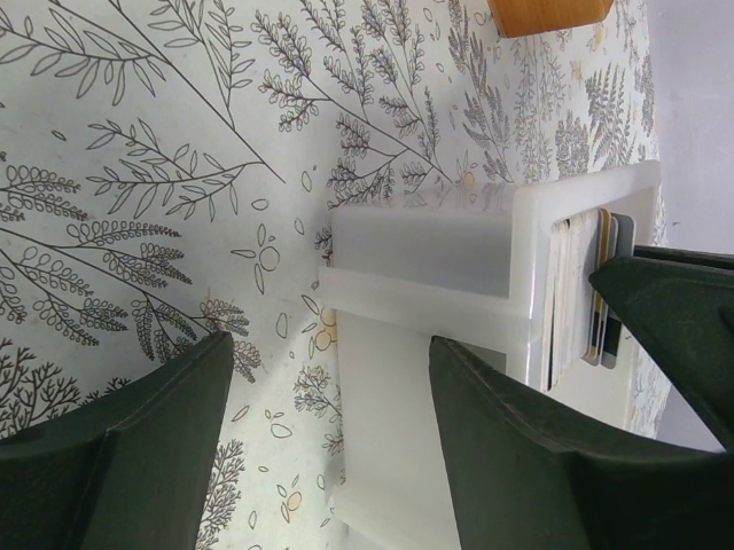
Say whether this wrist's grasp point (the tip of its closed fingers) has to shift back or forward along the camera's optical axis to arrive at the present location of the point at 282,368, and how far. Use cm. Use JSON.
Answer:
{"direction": "forward", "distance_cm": 2.1}

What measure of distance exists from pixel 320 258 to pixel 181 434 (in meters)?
0.088

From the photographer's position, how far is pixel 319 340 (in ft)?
0.596

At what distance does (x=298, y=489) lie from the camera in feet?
0.608

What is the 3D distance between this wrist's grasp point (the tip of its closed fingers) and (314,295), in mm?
32

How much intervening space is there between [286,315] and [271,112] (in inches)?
2.60

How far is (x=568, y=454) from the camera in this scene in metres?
0.063

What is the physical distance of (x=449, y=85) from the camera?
220 mm

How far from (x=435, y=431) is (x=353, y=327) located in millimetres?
46

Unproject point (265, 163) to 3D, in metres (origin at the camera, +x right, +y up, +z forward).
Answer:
(-0.032, 0.035, 0.151)

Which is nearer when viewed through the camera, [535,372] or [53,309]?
[53,309]

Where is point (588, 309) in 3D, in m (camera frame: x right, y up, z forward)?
(0.075, -0.012, 0.171)

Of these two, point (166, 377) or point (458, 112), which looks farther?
point (458, 112)

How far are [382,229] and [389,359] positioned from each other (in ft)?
0.148

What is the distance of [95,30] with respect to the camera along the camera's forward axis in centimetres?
10.9

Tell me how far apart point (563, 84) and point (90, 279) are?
300mm

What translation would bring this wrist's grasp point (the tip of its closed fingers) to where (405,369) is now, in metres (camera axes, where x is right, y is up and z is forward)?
(0.024, -0.012, 0.019)

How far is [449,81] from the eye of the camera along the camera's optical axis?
219 mm

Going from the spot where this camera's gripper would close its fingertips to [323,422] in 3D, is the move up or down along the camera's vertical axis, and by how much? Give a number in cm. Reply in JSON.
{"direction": "down", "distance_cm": 3.7}

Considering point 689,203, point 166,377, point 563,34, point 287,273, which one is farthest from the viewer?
point 689,203

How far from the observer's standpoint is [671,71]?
0.490 metres

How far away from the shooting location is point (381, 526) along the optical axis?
18.8cm

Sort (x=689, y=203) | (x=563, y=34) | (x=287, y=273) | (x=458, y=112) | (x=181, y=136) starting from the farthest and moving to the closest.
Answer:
(x=689, y=203)
(x=563, y=34)
(x=458, y=112)
(x=287, y=273)
(x=181, y=136)

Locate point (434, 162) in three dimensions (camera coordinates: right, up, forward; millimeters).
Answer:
(29, 50, 221)

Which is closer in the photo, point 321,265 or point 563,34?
point 321,265

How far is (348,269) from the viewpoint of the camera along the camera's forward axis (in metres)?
0.171

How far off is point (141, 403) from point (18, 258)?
0.049m
